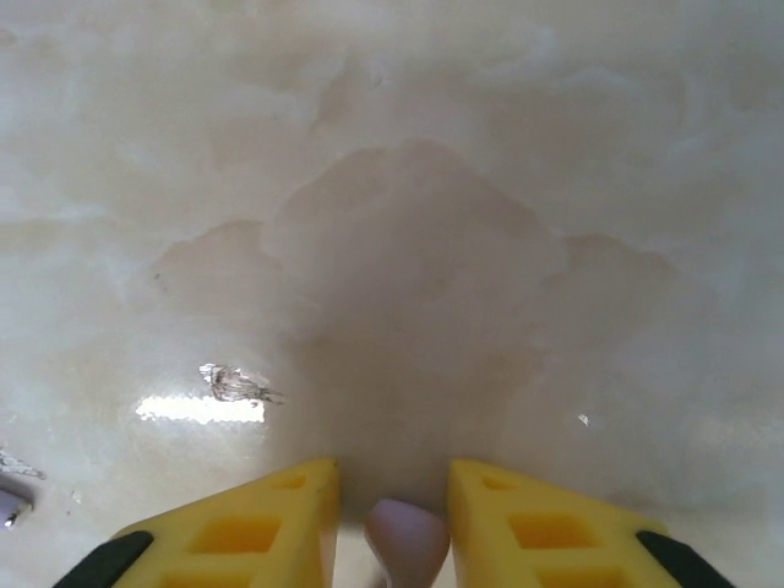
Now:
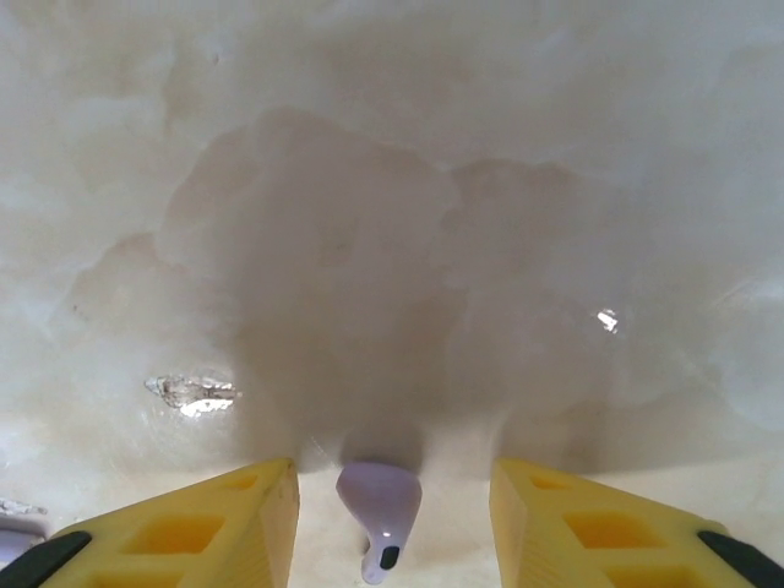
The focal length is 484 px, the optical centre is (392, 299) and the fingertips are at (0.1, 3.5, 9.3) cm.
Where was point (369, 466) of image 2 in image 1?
[401, 506]
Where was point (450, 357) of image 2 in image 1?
[511, 413]
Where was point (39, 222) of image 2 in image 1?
[155, 185]
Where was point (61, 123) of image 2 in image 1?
[213, 100]
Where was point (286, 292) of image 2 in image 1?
[371, 311]
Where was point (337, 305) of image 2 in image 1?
[418, 336]
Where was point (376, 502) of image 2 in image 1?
[403, 545]
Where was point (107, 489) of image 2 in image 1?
[118, 468]
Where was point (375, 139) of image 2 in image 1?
[503, 190]
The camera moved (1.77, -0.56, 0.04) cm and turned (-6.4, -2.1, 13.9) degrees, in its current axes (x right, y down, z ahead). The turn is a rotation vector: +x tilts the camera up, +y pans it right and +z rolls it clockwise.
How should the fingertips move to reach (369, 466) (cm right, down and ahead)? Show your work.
Same point in image 1: (401, 506)
Lens distortion: small
Without the rotation = (401, 506) rotated by (6.4, 2.1, -13.9) degrees = (459, 436)
Disparity in x = 459 − 369 = 90 px
Pixels from centre = 459 − 392 = 67 px
Depth = (focal length × move right − pixels from centre × move ahead) / disparity = (484 × 1.77 − 67 × 0.04) / 90 = (856.68 − 2.68) / 90 = 854 / 90 = 9.5 cm
Right of the camera = (x − centre x) × depth / focal length = (369 − 392) × 9.5 / 484 = -0.5 cm
Down from the camera = (y − centre y) × depth / focal length = (466 − 299) × 9.5 / 484 = 3.3 cm
Offset = (right, down, depth) − fingertips = (-0.5, 3.3, 9.5) − (0.1, 3.5, 9.3) = (-0.6, -0.2, 0.2) cm
If I closed now, would that point be between the fingertips? yes
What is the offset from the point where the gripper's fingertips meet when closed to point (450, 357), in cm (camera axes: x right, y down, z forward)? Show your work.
Same point in image 1: (511, 413)
Lens distortion: small
Without the rotation = (511, 413) rotated by (6.4, 2.1, -13.9) degrees = (545, 325)
Disparity in x = 545 − 450 = 95 px
Pixels from centre = 545 − 392 = 153 px
Depth = (focal length × move right − pixels from centre × move ahead) / disparity = (484 × 1.77 − 153 × 0.04) / 95 = (856.68 − 6.12) / 95 = 850.56 / 95 = 9.0 cm
Right of the camera = (x − centre x) × depth / focal length = (450 − 392) × 9.0 / 484 = 1.1 cm
Down from the camera = (y − centre y) × depth / focal length = (357 − 299) × 9.0 / 484 = 1.1 cm
Offset = (right, down, depth) − fingertips = (1.1, 1.1, 9.0) − (0.1, 3.5, 9.3) = (1.0, -2.4, -0.3) cm
If I closed now, would that point be between the fingertips? no
